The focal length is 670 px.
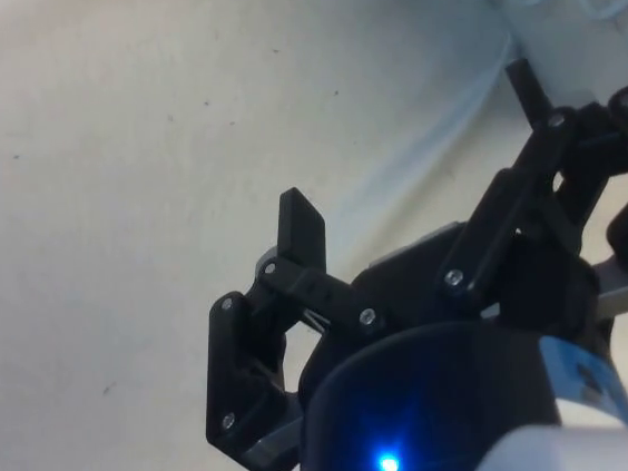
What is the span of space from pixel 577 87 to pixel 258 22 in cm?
23.3

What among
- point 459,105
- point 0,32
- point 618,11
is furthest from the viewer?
point 459,105

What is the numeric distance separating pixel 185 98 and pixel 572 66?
10.91 inches

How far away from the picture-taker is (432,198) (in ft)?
1.902

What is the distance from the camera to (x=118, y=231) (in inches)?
21.63

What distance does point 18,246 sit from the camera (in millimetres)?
542

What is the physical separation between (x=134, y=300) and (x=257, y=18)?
253 mm

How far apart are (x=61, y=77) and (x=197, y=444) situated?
355mm

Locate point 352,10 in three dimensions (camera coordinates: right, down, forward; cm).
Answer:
(2.9, -16.8, 50.8)

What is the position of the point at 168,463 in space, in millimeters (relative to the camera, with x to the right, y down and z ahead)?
(-139, 219, 651)

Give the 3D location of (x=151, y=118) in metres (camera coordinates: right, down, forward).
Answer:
(-0.123, -0.089, 0.518)

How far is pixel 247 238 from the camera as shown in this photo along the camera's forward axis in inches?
22.39

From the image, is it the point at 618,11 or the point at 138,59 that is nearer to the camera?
the point at 618,11

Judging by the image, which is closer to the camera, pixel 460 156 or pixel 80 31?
pixel 80 31

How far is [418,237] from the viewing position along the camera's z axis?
59.3 cm

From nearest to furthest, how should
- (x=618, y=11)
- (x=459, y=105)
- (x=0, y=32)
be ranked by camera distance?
(x=618, y=11) → (x=0, y=32) → (x=459, y=105)

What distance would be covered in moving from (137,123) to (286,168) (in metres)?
0.120

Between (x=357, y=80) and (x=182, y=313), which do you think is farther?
(x=182, y=313)

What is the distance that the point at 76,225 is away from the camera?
0.542 meters

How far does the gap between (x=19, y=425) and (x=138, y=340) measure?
136mm

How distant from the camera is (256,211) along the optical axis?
56.0cm

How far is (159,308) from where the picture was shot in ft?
1.914

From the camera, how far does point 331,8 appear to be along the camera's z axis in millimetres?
505
